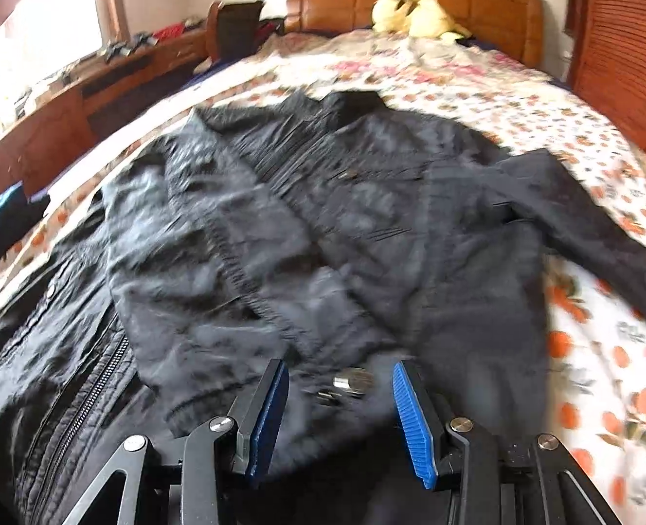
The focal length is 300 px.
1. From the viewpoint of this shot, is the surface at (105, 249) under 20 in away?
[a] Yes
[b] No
[a]
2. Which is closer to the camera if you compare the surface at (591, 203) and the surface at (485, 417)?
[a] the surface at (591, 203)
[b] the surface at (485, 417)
[b]
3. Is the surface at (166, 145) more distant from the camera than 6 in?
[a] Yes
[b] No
[a]
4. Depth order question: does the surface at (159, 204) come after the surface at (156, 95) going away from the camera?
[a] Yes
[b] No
[b]
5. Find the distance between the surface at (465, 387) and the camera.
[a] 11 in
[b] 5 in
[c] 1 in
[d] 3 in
[b]
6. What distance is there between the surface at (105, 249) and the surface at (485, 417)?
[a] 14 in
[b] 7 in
[a]
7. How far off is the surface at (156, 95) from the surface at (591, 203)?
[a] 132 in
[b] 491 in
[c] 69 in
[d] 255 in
[c]
